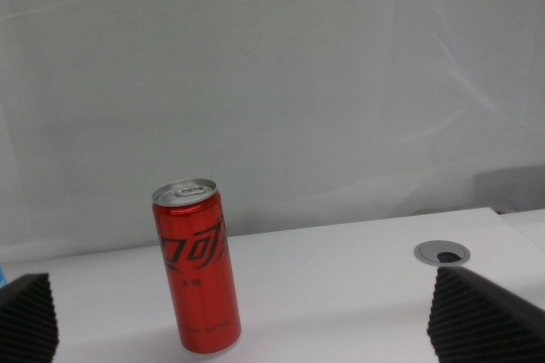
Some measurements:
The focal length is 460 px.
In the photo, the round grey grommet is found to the right of the gripper.
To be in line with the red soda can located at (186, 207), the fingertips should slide 1.5 inches left.
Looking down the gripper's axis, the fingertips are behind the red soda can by 8.6 inches.
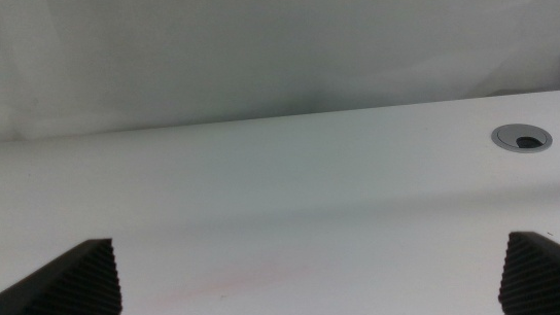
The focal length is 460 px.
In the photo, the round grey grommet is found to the right of the gripper.
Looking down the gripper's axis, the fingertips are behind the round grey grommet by 13.8 inches.
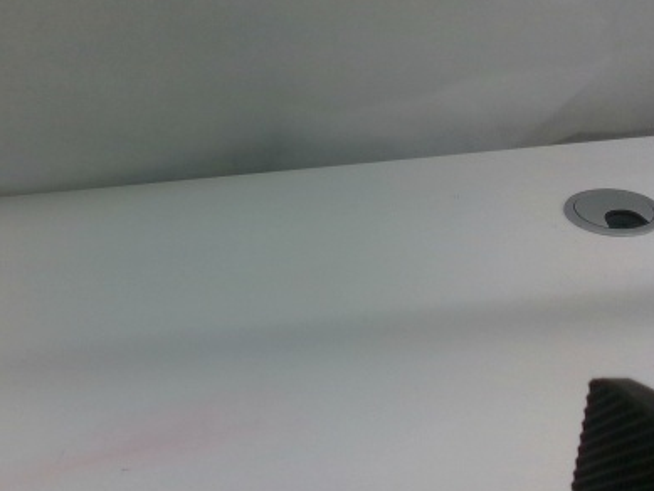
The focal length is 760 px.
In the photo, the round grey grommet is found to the right of the gripper.
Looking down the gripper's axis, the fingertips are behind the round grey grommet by 13.9 inches.
